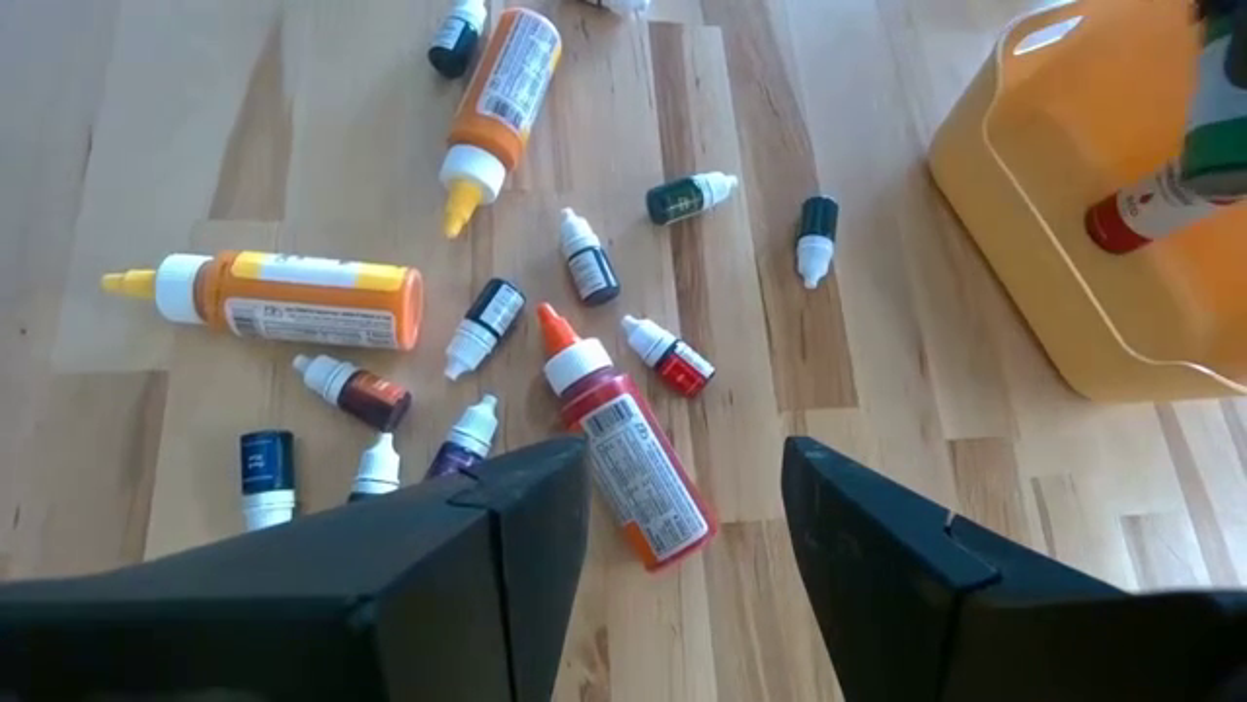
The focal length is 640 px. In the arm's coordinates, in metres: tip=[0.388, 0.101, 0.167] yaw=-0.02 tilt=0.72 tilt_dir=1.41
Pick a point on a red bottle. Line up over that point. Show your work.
Red bottle: at (628, 439)
Where the gripper would land: (608, 536)
Offset right in the image ≈ 0.004 m
Offset up in the image ≈ 0.035 m
Image right, in the arm's axes = (cos(yaw), sin(yaw)) = (cos(-0.02), sin(-0.02)) = (1.000, -0.020)
Image up, in the arm's axes = (-sin(yaw), cos(yaw)) = (0.020, 1.000)
Move = offset right × image right + offset up × image up = 0.004 × (1.000, -0.020) + 0.035 × (0.020, 1.000) = (0.005, 0.035) m
Goal = tip + move = (0.388, 0.101) + (0.005, 0.035) = (0.393, 0.136) m
Distance to move = √(0.005² + 0.035²) = 0.035 m
Lined up before moving (within 0.02 m)? 0.035 ≥ 0.02, so no
